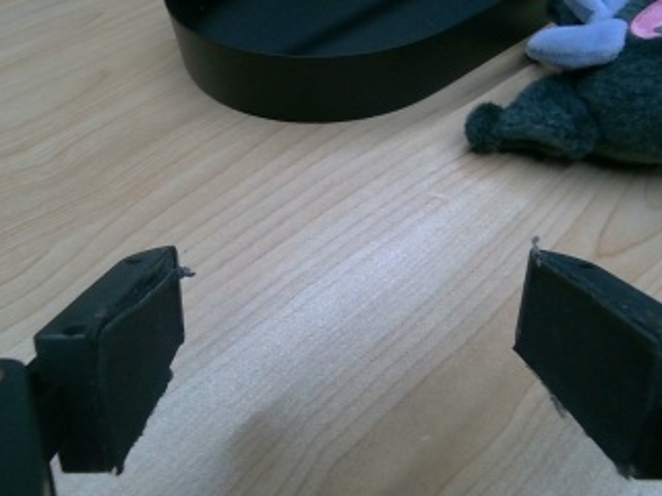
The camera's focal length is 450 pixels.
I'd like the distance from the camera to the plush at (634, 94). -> 14.5 cm
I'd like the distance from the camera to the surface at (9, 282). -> 14.7 cm
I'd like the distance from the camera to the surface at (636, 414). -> 6.6 cm
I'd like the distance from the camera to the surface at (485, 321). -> 13.6 cm
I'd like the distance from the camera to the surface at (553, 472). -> 11.2 cm
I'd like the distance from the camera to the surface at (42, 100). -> 20.8 cm
